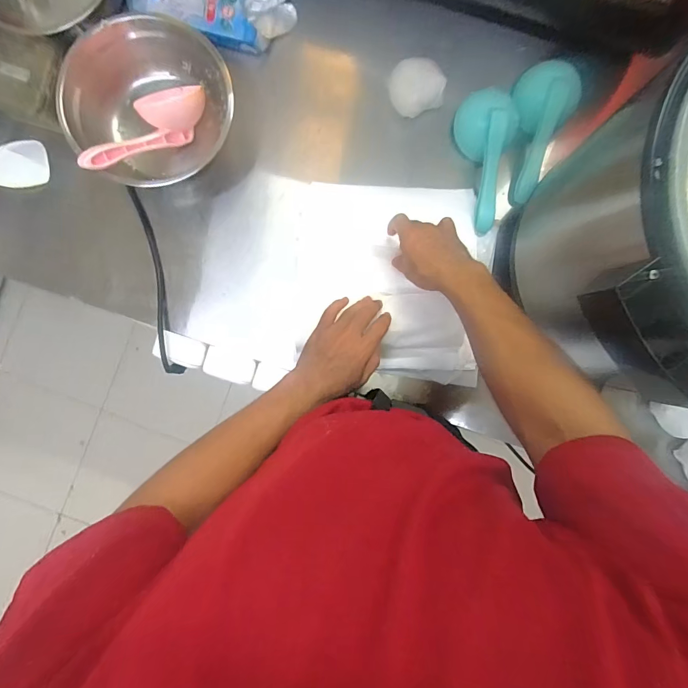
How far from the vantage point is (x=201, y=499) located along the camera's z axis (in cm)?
39.1

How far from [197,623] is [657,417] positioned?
678mm

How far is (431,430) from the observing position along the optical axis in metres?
0.402

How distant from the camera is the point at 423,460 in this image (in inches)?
12.60

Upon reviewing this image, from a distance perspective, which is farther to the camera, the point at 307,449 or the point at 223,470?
the point at 223,470

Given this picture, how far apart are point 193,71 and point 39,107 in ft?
0.704

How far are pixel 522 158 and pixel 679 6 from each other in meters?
0.221

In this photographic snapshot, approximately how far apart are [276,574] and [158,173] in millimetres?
618

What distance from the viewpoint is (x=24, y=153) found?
23.58 inches

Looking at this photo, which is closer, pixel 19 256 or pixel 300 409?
pixel 300 409

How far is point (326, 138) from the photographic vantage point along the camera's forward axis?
0.835 meters

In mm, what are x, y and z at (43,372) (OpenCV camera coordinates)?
(-1072, 101, 1401)

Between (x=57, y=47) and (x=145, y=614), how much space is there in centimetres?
71.4

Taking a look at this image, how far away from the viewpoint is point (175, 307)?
2.014ft

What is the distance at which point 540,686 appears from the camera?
152mm

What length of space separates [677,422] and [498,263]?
0.350m

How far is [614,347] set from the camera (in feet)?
1.139

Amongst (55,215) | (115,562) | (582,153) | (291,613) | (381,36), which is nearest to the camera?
(291,613)

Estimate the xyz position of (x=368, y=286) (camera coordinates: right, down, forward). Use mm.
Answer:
(39, -90, 605)

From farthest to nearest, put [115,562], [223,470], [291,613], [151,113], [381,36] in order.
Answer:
[381,36] > [151,113] > [223,470] > [115,562] > [291,613]

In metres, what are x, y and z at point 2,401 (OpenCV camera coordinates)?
(-1.194, 0.202, 1.375)

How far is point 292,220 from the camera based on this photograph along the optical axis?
60.7 cm

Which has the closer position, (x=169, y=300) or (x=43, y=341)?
(x=169, y=300)
